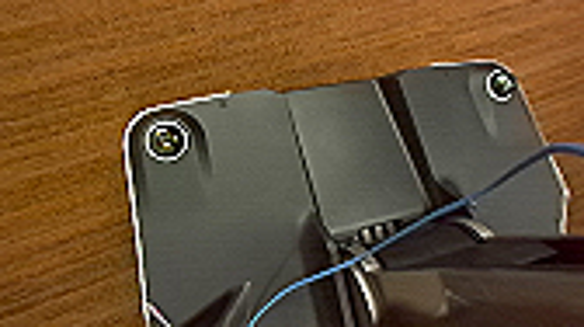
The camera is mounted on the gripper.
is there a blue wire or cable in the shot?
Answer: yes, there is
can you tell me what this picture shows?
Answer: a dark grey plastic piece with screws in its corners sits over a brown wood-grain surface, with a thin blue cable running across the front.
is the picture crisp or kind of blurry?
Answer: it's fairly blurry and low-res, with harsh sharpened edges.
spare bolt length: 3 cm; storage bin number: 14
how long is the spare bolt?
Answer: the spare bolt is 3 cm long.
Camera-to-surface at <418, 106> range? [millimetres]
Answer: 502 mm
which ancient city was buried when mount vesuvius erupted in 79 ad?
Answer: pompeii
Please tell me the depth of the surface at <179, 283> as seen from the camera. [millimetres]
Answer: 378 mm
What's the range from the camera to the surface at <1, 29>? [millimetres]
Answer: 642 mm
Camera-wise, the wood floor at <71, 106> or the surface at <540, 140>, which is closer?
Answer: The surface at <540, 140>
